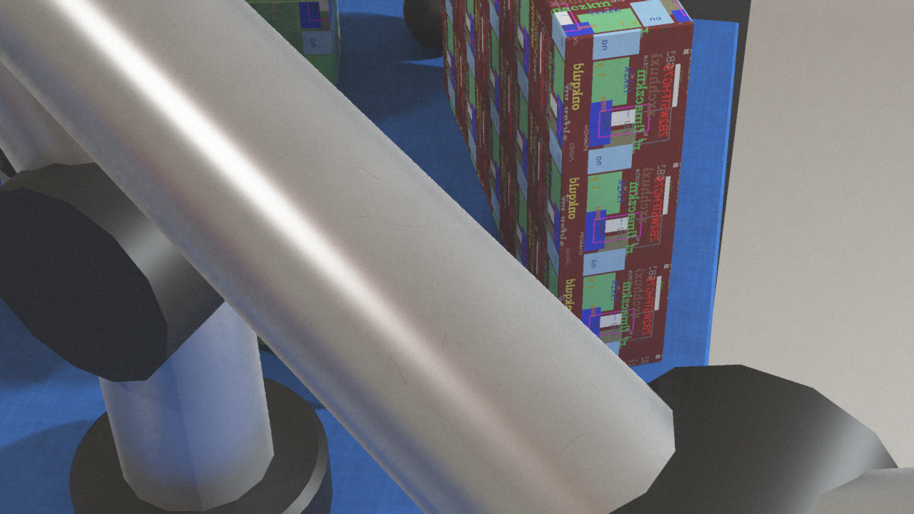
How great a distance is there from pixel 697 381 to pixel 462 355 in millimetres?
65

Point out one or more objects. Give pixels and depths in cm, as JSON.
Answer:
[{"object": "box", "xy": [579, 147], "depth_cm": 63.7}]

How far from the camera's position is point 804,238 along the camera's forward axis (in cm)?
210.3

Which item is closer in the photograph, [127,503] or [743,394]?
[743,394]

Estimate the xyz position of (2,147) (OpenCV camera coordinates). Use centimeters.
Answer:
(-16.6, -4.0, 52.5)

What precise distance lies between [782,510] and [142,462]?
0.336m

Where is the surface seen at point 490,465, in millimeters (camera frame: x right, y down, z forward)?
(8, 53, 362)

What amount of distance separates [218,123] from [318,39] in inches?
20.06

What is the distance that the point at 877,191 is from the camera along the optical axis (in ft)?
7.171

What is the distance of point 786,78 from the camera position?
2.434 metres

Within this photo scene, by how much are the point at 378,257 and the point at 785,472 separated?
0.118m

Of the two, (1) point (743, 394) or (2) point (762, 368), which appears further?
(2) point (762, 368)

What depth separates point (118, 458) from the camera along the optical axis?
2.115 ft

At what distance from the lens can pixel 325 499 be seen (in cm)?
64.8

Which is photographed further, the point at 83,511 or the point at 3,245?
the point at 83,511

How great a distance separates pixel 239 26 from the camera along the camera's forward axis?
41.8 cm

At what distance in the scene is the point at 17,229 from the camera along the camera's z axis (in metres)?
0.522

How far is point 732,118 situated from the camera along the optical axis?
1.242 metres
